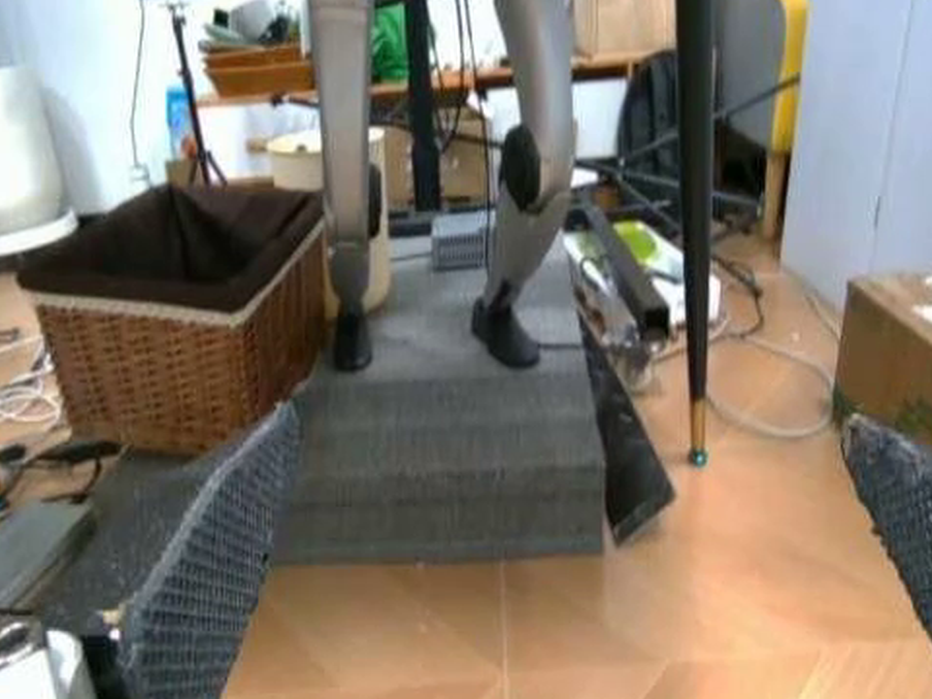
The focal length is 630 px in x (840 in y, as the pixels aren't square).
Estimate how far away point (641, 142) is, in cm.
207.1
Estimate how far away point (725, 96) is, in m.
2.005
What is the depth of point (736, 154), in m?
2.158
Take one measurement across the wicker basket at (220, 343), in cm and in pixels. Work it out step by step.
Actual size ≈ 42.0 cm
Edges: (57, 372), (323, 326)
Apparent size = √((323 - 57)² + (372 - 326)²) = 270 px
